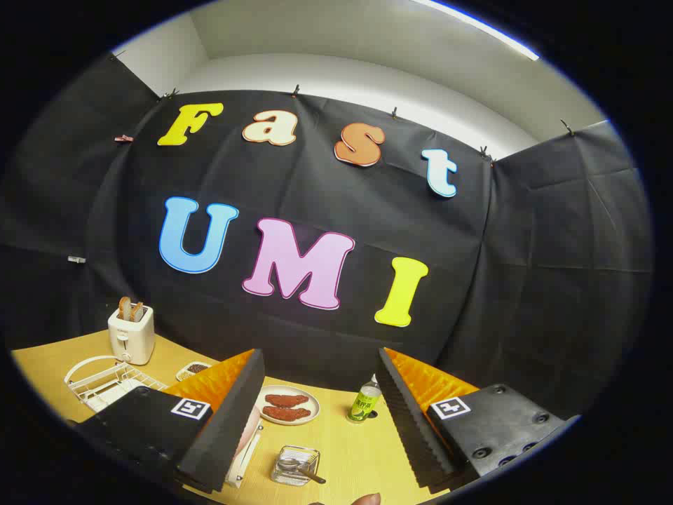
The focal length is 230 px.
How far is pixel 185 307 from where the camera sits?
2.307ft

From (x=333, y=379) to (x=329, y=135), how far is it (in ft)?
3.679

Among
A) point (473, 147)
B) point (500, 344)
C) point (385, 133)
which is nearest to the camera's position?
point (500, 344)

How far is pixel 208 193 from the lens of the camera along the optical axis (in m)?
0.746

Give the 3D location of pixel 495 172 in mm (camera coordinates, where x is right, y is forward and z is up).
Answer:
(868, 956, 508)

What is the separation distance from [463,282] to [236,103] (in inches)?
55.15

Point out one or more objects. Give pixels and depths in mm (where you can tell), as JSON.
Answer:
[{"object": "white toaster", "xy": [131, 334]}, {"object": "wooden table", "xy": [354, 449]}, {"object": "green-labelled bottle", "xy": [364, 401], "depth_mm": 464}, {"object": "small dish", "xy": [195, 368]}, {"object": "white wire dish rack", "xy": [105, 382]}, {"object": "pale pink plate", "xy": [249, 429]}]

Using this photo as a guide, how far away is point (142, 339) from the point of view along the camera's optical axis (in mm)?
437

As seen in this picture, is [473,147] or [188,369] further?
[473,147]

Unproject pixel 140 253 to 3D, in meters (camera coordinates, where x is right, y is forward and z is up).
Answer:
(-0.790, 0.681, 0.006)

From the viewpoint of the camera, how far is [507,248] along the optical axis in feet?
2.667

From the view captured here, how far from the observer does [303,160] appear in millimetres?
812

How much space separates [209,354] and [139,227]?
26.14 inches

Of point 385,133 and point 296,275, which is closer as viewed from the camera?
point 296,275

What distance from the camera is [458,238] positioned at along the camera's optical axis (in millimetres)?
895

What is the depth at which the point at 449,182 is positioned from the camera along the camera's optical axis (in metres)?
0.911

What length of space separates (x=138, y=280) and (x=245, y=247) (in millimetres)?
518

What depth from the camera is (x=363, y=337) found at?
79.9 centimetres
